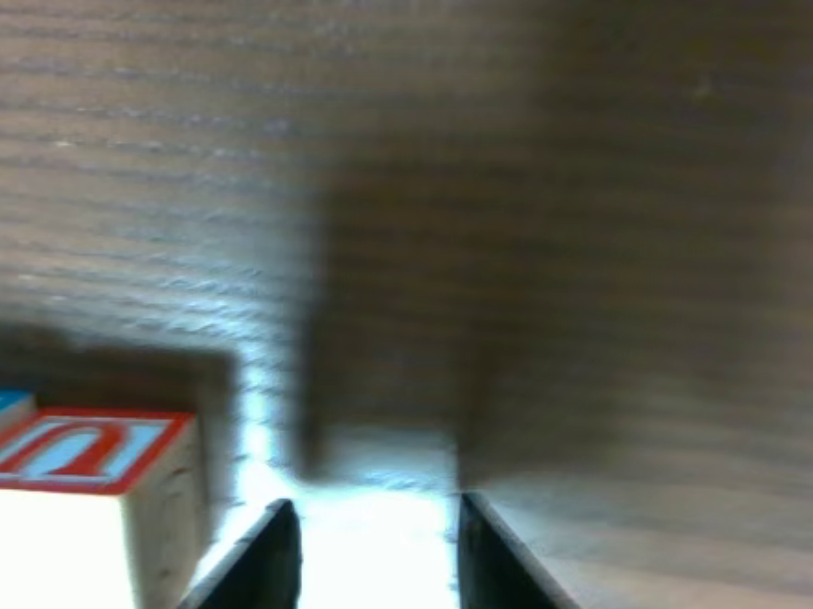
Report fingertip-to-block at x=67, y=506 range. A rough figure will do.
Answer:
About 44 mm.
